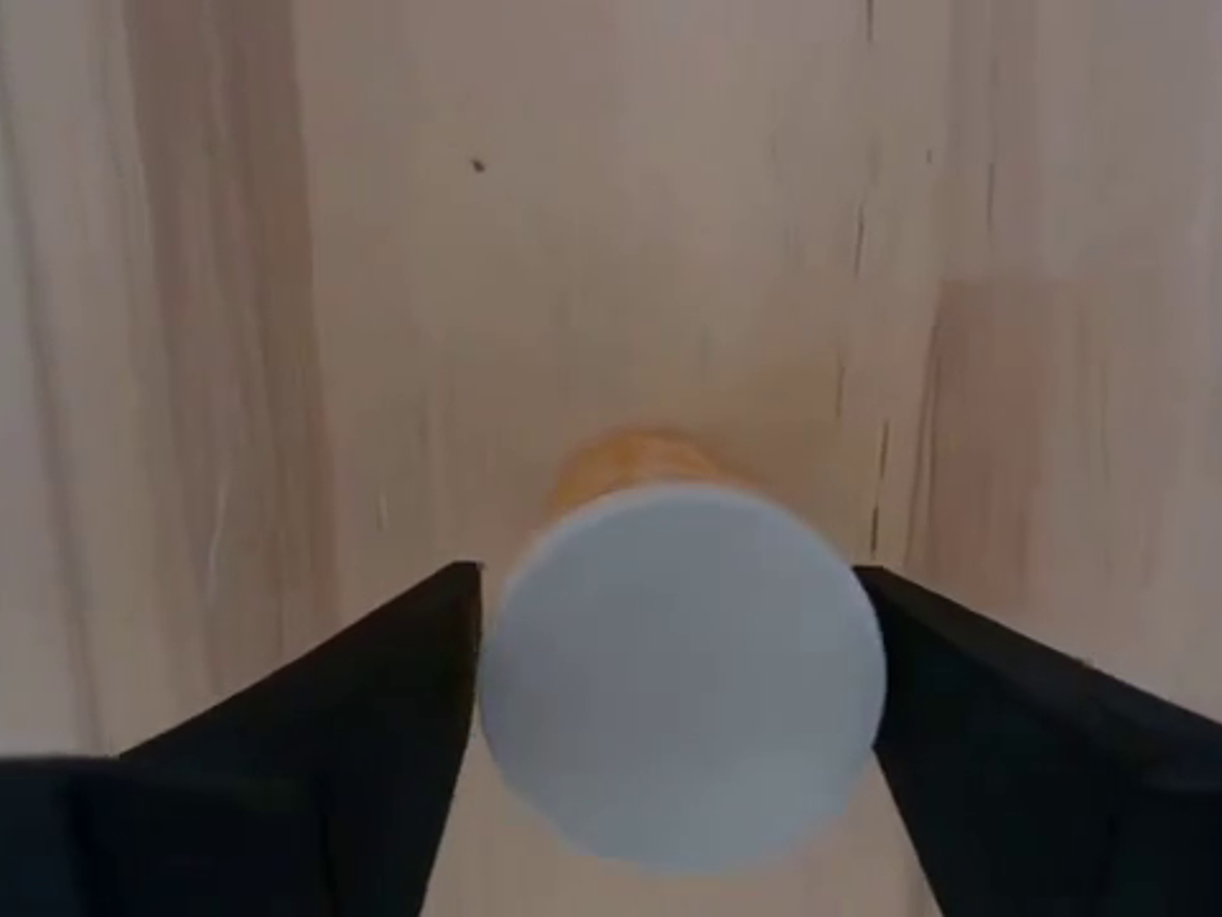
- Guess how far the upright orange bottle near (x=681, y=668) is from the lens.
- 3 inches
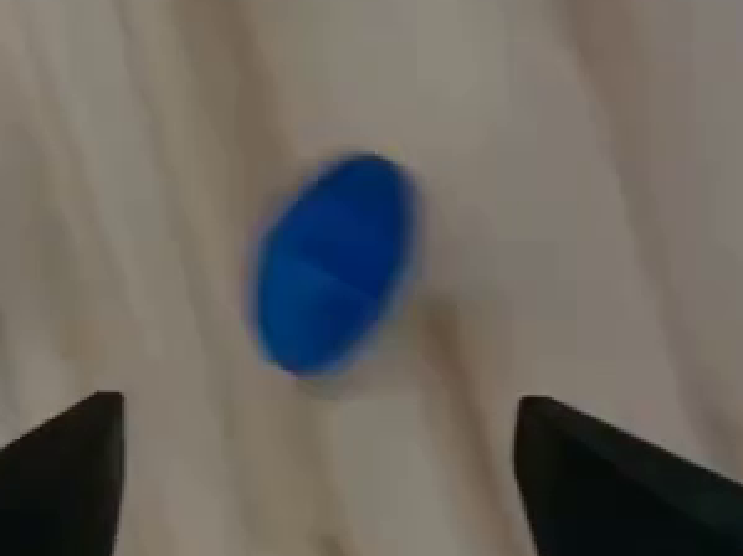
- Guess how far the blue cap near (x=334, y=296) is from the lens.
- 9 inches
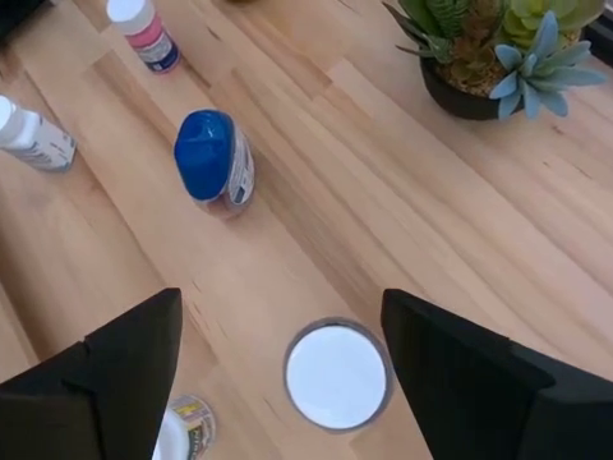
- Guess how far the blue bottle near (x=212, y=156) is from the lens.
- 11 inches
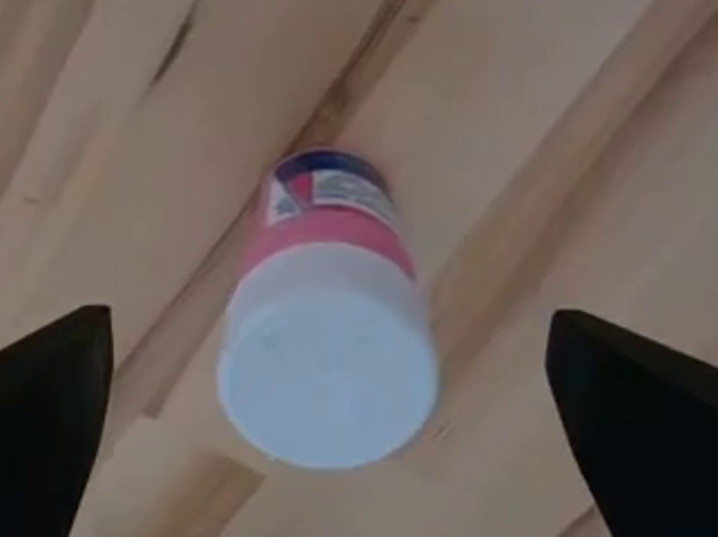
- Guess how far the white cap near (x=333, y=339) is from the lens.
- 5 inches
